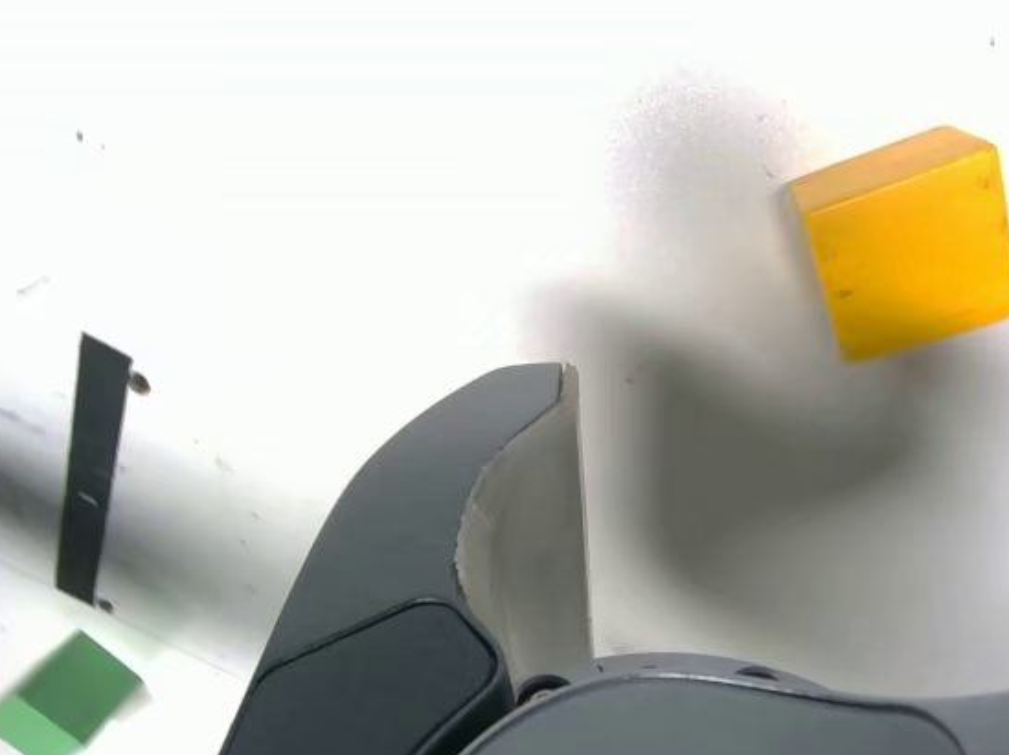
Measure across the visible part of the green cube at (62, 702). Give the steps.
Real size ≈ 4.0 cm
Endpoints: (32, 670), (92, 734)
Apparent size = √((92 - 32)² + (734 - 670)²) = 88 px
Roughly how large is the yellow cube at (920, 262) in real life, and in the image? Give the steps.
Real size ≈ 5.1 cm
Endpoints: (882, 147), (945, 337)
Apparent size = √((945 - 882)² + (337 - 147)²) = 200 px
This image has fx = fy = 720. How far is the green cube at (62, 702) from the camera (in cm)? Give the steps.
Distance = focal length × real size / apparent size = 720 × 4.0 / 88 = 32.7 cm
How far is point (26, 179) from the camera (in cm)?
23.4
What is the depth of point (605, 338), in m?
0.227
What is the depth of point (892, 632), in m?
0.267
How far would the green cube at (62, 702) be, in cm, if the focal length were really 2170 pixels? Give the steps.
Distance = focal length × real size / apparent size = 2170 × 4.0 / 88 = 98.6 cm
